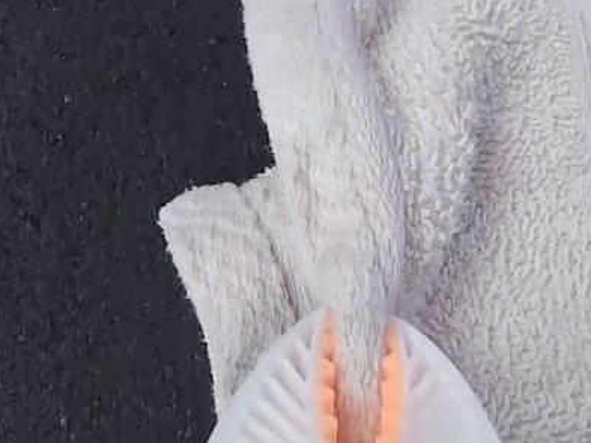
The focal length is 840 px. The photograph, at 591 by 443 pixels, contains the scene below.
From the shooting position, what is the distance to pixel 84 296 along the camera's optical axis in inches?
5.92

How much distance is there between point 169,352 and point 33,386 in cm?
2.8

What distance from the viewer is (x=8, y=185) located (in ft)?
0.491

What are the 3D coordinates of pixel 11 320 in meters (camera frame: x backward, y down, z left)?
(-0.148, 0.019, 0.055)

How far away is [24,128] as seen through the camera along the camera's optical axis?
0.151 m

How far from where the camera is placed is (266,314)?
0.417ft

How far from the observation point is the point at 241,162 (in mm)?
154

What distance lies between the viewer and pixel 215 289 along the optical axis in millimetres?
129

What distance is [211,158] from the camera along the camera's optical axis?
154mm

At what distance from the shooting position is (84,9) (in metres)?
0.153

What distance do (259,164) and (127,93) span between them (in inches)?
1.13

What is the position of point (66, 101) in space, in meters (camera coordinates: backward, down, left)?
(-0.152, -0.023, 0.044)

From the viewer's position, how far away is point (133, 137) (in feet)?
0.500

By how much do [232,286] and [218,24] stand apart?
0.055 m

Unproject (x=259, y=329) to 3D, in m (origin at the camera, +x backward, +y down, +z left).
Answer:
(-0.127, 0.017, 0.006)

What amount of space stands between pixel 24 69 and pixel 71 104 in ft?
0.041
